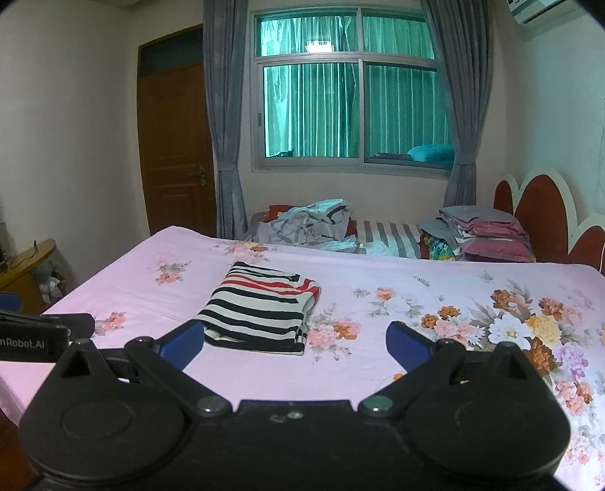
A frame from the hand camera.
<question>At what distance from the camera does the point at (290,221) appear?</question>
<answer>The scene depth at the point at (290,221) is 1.66 meters.</answer>
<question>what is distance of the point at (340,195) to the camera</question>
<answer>Measured from the camera, the point at (340,195) is 2.12 meters away.</answer>
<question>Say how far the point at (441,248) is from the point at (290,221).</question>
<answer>Measured point to point, the point at (441,248) and the point at (290,221) are 0.88 meters apart.</answer>
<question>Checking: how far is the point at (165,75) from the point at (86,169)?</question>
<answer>The segment joining the point at (165,75) and the point at (86,169) has a length of 1.07 meters.</answer>
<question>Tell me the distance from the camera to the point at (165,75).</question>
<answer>From the look of it, the point at (165,75) is 1.91 meters from the camera.</answer>
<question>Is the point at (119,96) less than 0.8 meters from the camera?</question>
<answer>no</answer>
